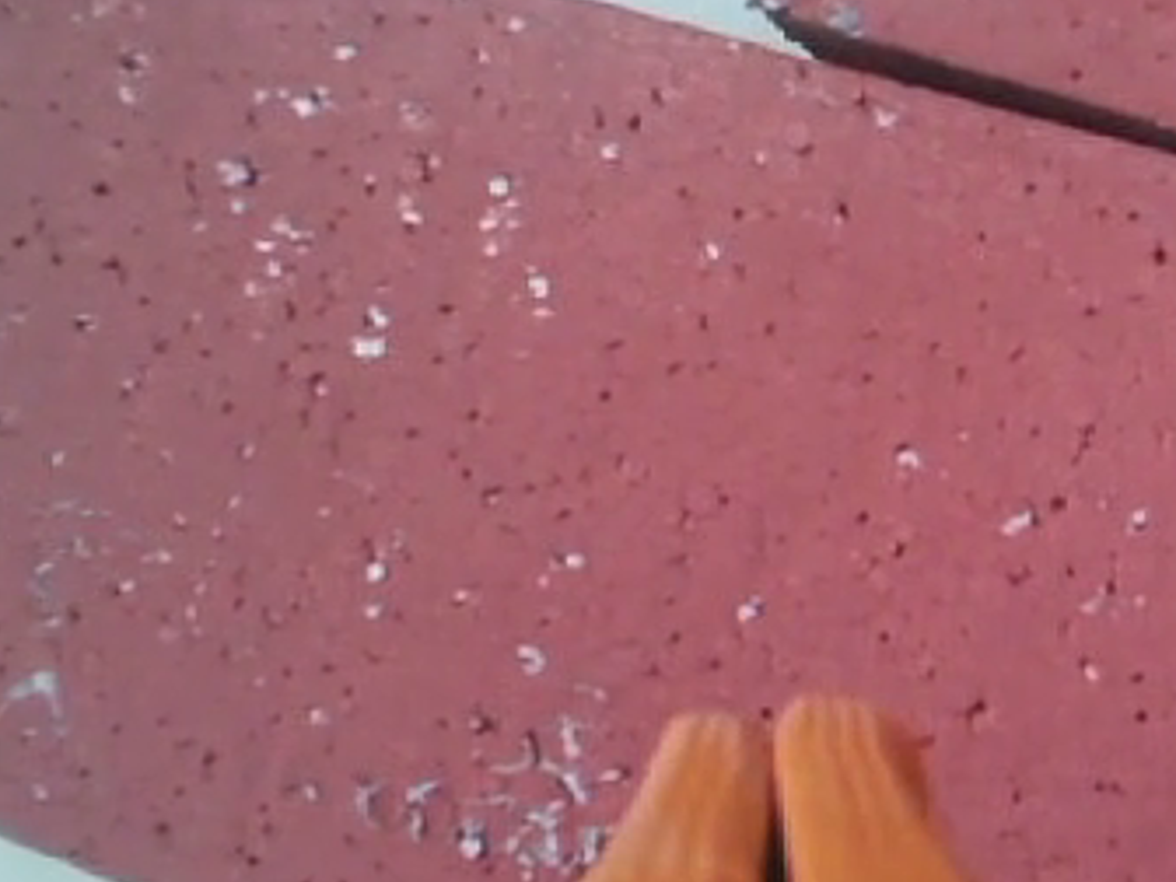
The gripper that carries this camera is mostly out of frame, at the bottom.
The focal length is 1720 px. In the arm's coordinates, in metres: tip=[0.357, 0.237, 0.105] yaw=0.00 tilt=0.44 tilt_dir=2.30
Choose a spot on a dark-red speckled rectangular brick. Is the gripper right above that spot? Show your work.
Dark-red speckled rectangular brick: at (386, 376)
Spot straight below the gripper: (963, 661)
Error right in the image ≈ -0.070 m
Error up in the image ≈ 0.028 m
Image right, in the arm's axes = (cos(yaw), sin(yaw)) = (cos(0.00), sin(0.00)) = (1.000, 0.000)
Image up, in the arm's axes = (-sin(yaw), cos(yaw)) = (0.000, 1.000)
Move = error right × image right + error up × image up = -0.070 × (1.000, 0.000) + 0.028 × (0.000, 1.000) = (-0.070, 0.028) m
Target = tip + move = (0.357, 0.237) + (-0.070, 0.028) = (0.287, 0.265) m
Distance to move = √((-0.070)² + 0.028²) = 0.075 m
Lined up (within 0.02 m)? 0.075 ≥ 0.02, so no
